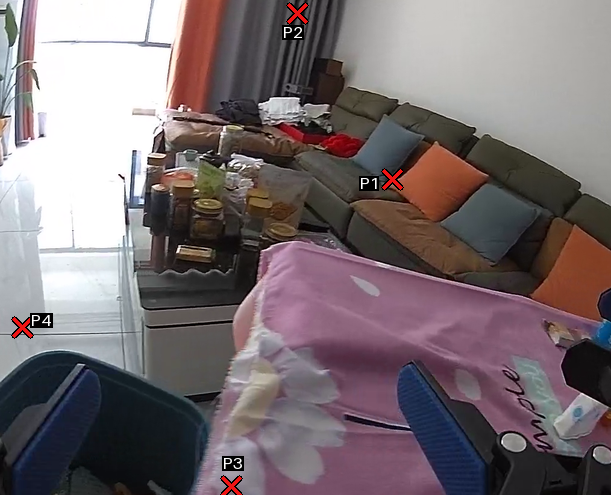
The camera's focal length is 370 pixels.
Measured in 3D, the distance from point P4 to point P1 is 2.1 metres.
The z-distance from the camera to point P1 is 2.2 metres.
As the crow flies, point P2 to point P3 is 4.1 metres.
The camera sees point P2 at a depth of 3.3 metres.
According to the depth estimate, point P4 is 1.0 metres from the camera.
